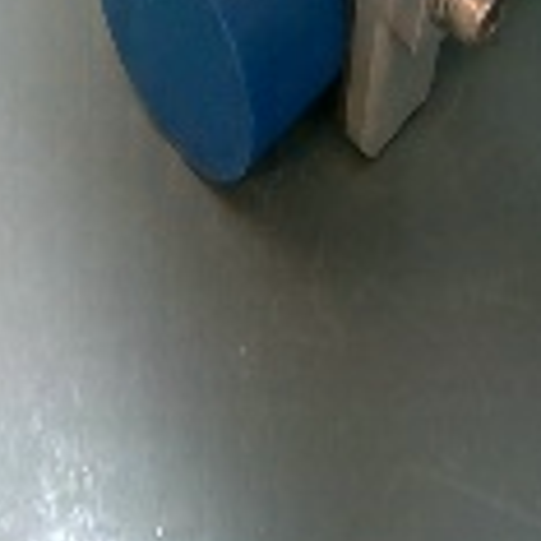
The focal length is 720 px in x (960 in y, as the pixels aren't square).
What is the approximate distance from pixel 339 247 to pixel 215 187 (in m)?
0.024

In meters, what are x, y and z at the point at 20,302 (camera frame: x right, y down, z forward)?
(-0.042, 0.004, 0.123)

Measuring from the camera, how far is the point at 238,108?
116 millimetres

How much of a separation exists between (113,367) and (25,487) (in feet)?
0.061

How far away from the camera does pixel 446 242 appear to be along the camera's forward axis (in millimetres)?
131

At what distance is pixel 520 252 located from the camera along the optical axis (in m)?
0.131

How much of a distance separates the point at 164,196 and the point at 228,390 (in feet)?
0.101

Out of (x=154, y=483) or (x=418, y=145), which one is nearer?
(x=154, y=483)

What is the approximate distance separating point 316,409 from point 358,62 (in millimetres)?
44

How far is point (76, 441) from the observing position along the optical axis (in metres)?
0.114

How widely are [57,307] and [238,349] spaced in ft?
0.102

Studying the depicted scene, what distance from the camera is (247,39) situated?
0.109m

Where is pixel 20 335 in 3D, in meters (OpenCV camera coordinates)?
(-0.041, 0.008, 0.120)

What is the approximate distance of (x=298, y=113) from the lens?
0.414 ft

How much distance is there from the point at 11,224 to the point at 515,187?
3.67 inches

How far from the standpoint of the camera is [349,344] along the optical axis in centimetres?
12.3

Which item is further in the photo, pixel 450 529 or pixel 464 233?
pixel 464 233

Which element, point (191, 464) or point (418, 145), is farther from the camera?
point (418, 145)

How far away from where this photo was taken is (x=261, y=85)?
114mm

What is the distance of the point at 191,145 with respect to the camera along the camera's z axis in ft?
0.432

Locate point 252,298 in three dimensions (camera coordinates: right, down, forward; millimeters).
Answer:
(-3, 3, 125)
